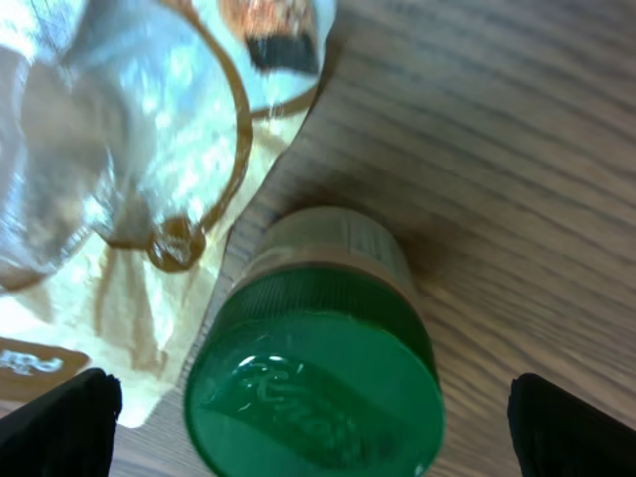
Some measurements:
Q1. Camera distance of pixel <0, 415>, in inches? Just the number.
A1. 9.0

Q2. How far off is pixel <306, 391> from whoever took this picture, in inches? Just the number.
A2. 3.8

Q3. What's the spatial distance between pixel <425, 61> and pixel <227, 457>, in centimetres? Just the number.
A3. 14.1

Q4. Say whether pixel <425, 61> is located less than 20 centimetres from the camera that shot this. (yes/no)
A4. yes

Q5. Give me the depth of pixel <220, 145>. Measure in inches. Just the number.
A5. 6.4

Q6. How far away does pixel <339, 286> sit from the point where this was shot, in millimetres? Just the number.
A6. 107

